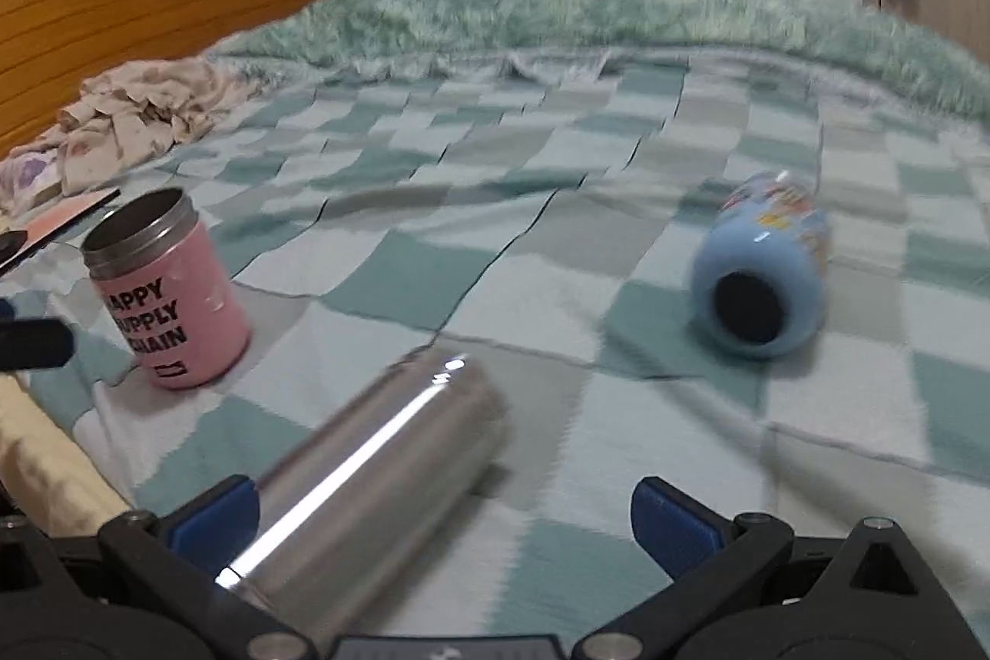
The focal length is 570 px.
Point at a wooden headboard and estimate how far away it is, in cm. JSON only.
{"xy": [24, 43], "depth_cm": 102.1}
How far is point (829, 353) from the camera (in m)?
0.287
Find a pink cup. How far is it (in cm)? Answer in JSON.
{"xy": [170, 289], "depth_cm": 30.4}
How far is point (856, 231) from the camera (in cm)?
39.1
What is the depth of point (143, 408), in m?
0.333
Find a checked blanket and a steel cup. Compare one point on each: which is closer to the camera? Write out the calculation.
Checked blanket: at (522, 289), depth ≈ 38.3 cm
Steel cup: at (369, 482), depth ≈ 20.8 cm
Compare the depths: 20.8 < 38.3
Closer: steel cup
